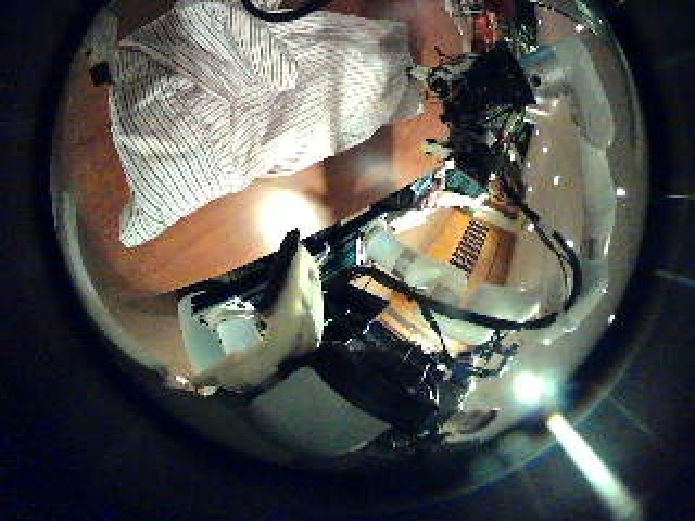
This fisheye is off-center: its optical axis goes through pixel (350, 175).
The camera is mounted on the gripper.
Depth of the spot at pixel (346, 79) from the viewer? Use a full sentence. The spot at pixel (346, 79) appears at a camera distance of 18.4 cm.
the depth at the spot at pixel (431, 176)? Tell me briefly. The spot at pixel (431, 176) sits 92.2 cm from the camera.
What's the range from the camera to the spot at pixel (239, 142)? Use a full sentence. In this image, the depth of the spot at pixel (239, 142) is roughly 11.8 cm.
